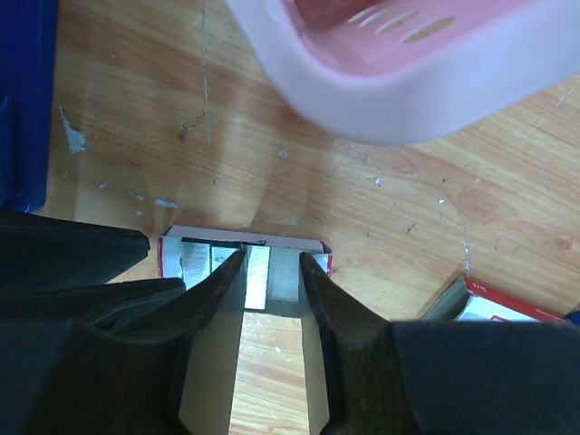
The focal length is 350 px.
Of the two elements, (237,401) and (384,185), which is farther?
(237,401)

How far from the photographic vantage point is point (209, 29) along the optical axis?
11.7 cm

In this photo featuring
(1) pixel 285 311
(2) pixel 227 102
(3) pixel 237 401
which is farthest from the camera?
(3) pixel 237 401

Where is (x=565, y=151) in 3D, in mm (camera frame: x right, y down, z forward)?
(109, -25, 137)

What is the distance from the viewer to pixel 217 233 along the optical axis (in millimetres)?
154

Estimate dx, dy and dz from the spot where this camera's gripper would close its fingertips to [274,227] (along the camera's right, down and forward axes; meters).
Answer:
(0.001, -0.014, 0.005)

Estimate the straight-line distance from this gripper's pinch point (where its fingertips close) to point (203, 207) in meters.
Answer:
0.04

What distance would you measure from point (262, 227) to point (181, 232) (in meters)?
0.04

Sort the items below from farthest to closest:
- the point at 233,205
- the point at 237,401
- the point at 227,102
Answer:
the point at 237,401 > the point at 233,205 > the point at 227,102

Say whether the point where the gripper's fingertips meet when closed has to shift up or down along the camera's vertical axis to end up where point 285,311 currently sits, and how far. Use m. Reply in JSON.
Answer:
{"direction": "down", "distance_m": 0.027}

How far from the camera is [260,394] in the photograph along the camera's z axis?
213mm

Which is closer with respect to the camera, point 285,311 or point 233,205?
point 233,205

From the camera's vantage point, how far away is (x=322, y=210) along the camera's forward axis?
150 mm

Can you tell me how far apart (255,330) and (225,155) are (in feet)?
0.32

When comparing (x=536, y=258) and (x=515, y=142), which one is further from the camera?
(x=536, y=258)

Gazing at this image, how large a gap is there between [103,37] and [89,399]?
12.1 cm

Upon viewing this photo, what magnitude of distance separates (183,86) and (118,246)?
0.213ft

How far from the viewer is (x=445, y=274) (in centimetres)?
16.7

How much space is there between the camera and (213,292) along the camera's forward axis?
0.10m

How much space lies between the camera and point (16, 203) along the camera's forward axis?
13.8cm

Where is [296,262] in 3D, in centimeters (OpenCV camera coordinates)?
(0.4, 2.1, 15.6)

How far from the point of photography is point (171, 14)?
11.5cm

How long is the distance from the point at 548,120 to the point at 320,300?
11.3 cm

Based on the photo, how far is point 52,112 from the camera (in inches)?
5.12

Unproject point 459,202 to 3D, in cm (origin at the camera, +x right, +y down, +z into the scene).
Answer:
(7.3, -0.5, 14.8)

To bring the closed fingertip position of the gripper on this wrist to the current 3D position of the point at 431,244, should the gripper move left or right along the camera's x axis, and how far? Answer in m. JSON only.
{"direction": "right", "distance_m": 0.072}

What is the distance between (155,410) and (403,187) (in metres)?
0.12
